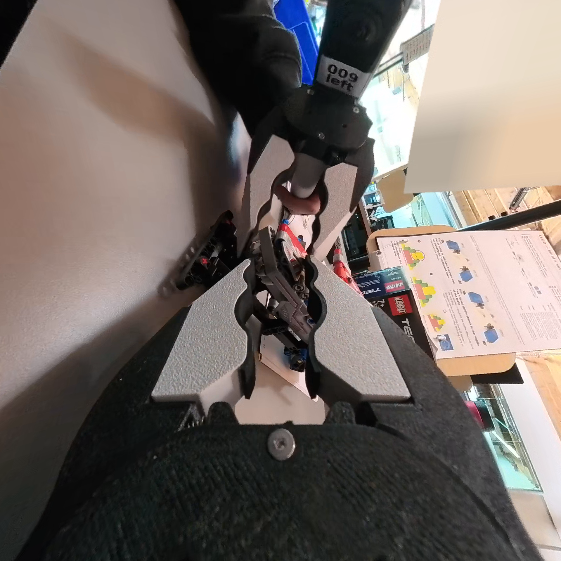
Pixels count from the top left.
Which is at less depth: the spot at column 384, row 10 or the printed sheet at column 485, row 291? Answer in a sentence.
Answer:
The nearer to the camera, of the spot at column 384, row 10 and the printed sheet at column 485, row 291, is the spot at column 384, row 10.
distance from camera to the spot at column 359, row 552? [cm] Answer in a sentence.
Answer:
The spot at column 359, row 552 is at a depth of 3.7 cm.
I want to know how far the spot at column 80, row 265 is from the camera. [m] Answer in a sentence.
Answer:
The distance between the lens and the spot at column 80, row 265 is 0.104 m.
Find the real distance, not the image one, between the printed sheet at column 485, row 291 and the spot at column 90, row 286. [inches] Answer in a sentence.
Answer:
From the printed sheet at column 485, row 291 to the spot at column 90, row 286 it is 26.4 in.
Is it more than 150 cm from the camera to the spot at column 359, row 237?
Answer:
yes
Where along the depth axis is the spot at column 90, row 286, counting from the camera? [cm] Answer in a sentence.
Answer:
The range from the camera to the spot at column 90, row 286 is 10.5 cm.
